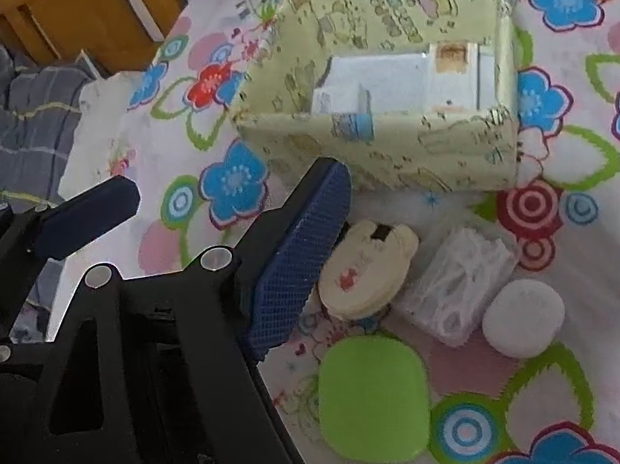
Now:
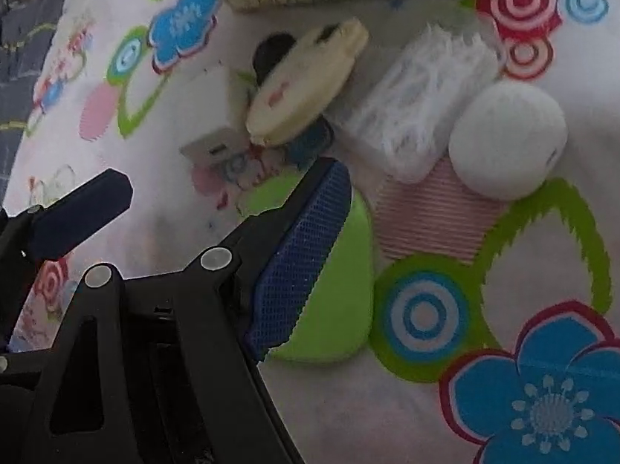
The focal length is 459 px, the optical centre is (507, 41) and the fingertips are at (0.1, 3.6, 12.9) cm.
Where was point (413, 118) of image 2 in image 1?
[456, 304]
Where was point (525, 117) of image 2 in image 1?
[537, 307]
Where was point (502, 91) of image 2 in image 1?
[520, 287]
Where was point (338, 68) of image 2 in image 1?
[400, 270]
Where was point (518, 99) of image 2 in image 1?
[532, 294]
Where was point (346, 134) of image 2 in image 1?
[401, 310]
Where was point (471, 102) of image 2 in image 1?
[498, 294]
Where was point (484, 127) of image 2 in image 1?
[508, 313]
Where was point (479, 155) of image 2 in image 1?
[504, 330]
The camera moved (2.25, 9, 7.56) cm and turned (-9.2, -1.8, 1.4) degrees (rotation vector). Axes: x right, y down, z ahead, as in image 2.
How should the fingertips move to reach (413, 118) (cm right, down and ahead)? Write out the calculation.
In image 1: (456, 304)
Lens distortion: too large to triangulate
Depth by eye ≈ 20.3 cm
Right of the camera = (x − centre x) × depth ÷ focal length = (413 − 507) × 20.3 ÷ 459 = -4.2 cm
Down from the camera = (y − centre y) × depth ÷ focal length = (118 − 41) × 20.3 ÷ 459 = 3.4 cm
From the fingertips = (right, down, depth) − fingertips = (-4.2, 3.4, 20.3) − (0.1, 3.6, 12.9) = (-4.3, -0.2, 7.4) cm
If I closed now, would that point be between the fingertips? no
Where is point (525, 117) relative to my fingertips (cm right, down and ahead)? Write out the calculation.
In image 1: (537, 307)
Lens distortion: too large to triangulate
Depth by eye ≈ 19.6 cm
Right of the camera = (x − centre x) × depth ÷ focal length = (525 − 507) × 19.6 ÷ 459 = 0.8 cm
Down from the camera = (y − centre y) × depth ÷ focal length = (117 − 41) × 19.6 ÷ 459 = 3.2 cm
From the fingertips = (right, down, depth) − fingertips = (0.8, 3.2, 19.6) − (0.1, 3.6, 12.9) = (0.7, -0.4, 6.7) cm
If I closed now, would that point be between the fingertips? no
